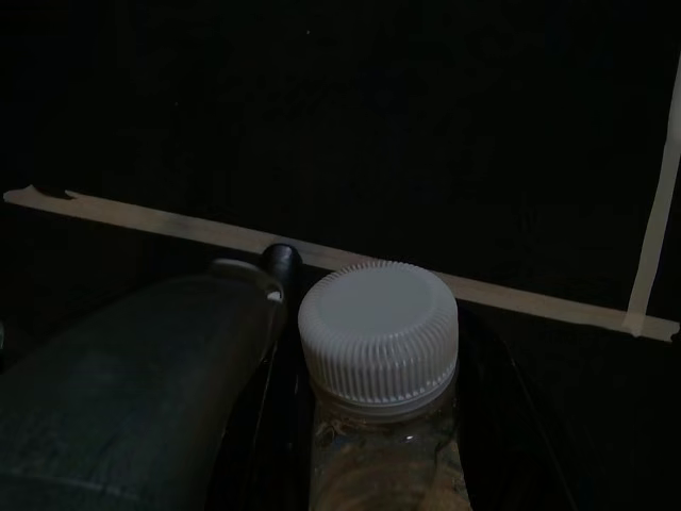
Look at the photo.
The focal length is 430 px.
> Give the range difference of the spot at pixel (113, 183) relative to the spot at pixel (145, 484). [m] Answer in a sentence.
That's about 0.510 m.
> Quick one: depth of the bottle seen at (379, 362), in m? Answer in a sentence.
Its depth is about 0.067 m.
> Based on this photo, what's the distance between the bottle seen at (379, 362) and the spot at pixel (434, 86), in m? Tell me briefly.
About 0.624 m, straight-line.
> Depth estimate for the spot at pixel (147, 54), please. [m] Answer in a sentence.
That's 0.598 m.
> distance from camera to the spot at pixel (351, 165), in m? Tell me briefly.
Depth: 0.613 m.
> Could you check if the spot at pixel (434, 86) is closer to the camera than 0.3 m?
no
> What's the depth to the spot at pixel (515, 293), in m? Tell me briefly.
Approximately 0.631 m.
